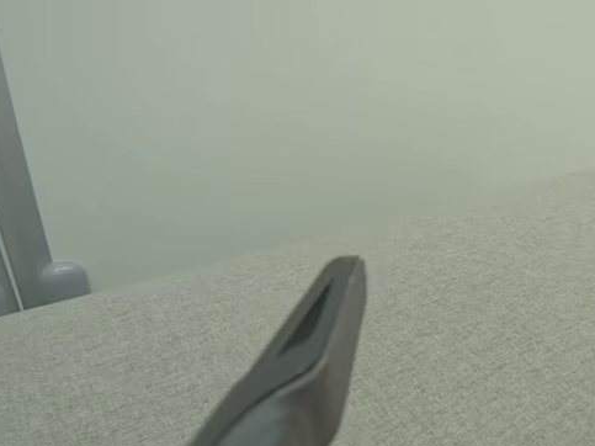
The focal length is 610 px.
The real-world distance between pixel (490, 0) and pixel (472, 170) is approximately 234 millimeters.
The camera is separated from pixel (534, 322) by 312 millimeters.
In this image, the depth of pixel (472, 170) is roughly 851 millimeters.
Looking through the camera, pixel (570, 158) is about 935 millimeters away.
